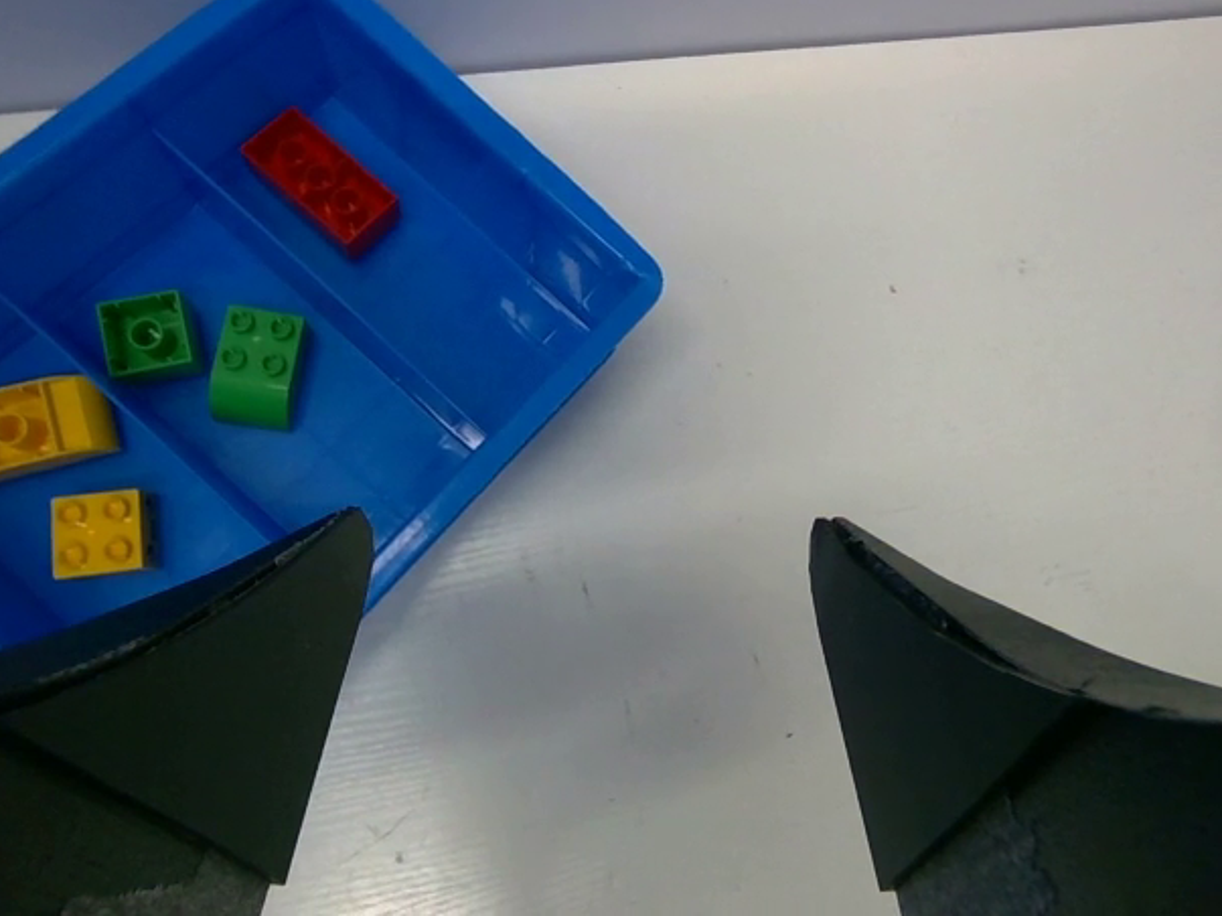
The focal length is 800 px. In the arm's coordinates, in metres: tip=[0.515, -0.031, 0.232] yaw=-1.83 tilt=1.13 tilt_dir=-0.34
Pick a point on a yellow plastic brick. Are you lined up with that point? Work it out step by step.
Yellow plastic brick: pixel (102, 536)
Spot straight below the gripper: (528, 588)
Error right in the picture ≈ -0.168 m
Error up in the picture ≈ 0.014 m
Picture right, in the arm's axes = (cos(yaw), sin(yaw)) = (cos(-1.83), sin(-1.83)) = (-0.256, -0.967)
Picture up, in the arm's axes = (-sin(yaw), cos(yaw)) = (0.967, -0.256)
Move = error right × picture right + error up × picture up = -0.168 × (-0.256, -0.967) + 0.014 × (0.967, -0.256) = (0.057, 0.159) m
Goal = tip + move = (0.515, -0.031) + (0.057, 0.159) = (0.572, 0.128) m
Length of the move = √(0.057² + 0.159²) = 0.169 m
Lined up (within 0.02 m)? 0.169 ≥ 0.02, so no
